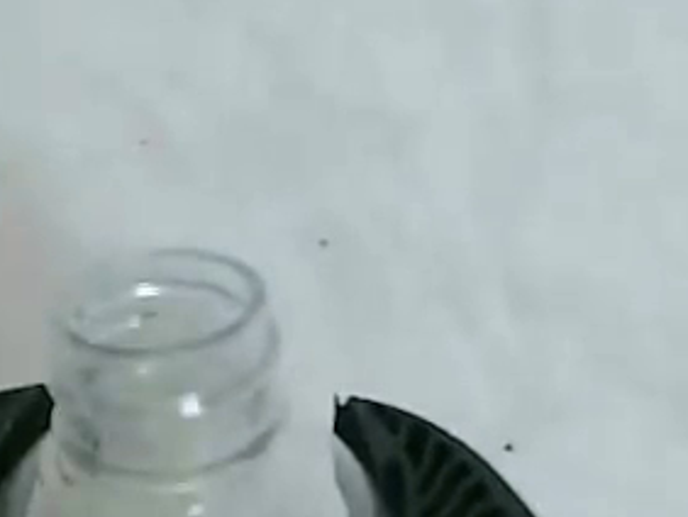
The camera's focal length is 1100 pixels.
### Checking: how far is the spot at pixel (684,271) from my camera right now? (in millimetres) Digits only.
154

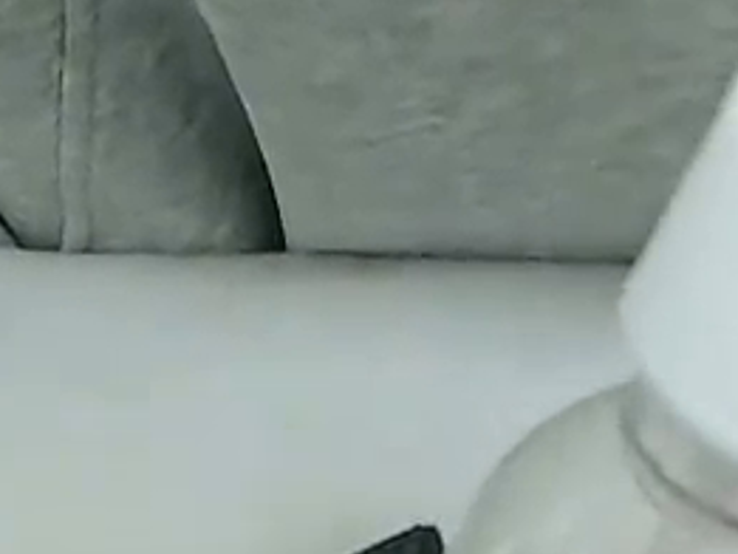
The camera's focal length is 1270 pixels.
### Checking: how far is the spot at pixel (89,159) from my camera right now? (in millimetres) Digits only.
268

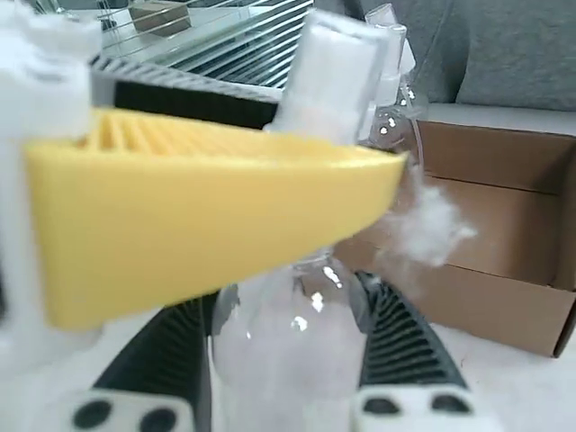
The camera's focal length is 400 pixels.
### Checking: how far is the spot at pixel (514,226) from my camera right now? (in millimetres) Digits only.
294

